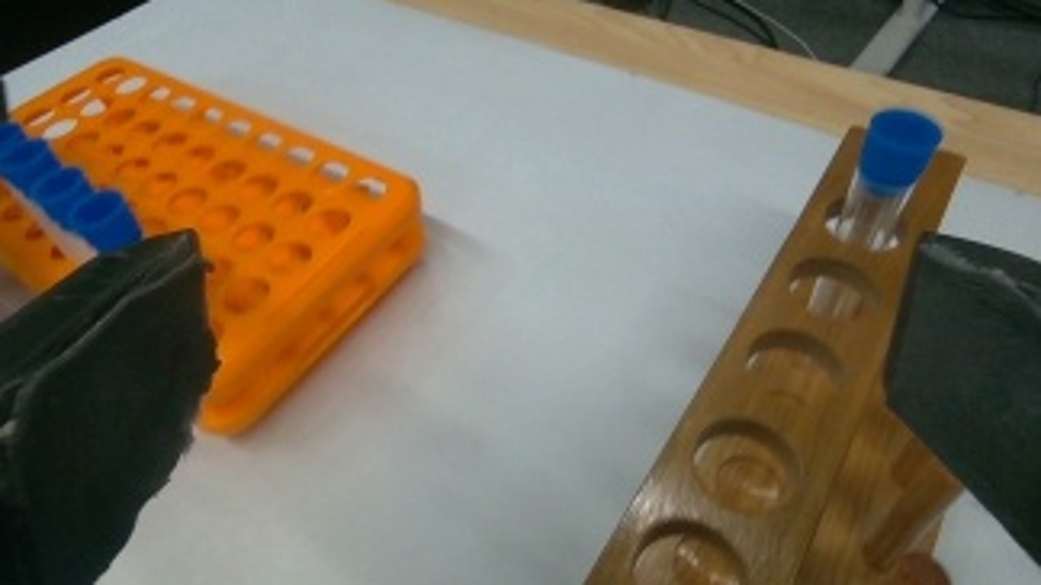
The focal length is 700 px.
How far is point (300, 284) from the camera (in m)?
0.261
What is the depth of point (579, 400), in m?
0.269
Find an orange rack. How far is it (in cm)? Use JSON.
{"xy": [297, 210], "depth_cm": 30.6}
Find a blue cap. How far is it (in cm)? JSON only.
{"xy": [904, 139], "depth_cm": 17.1}
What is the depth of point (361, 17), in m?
0.516
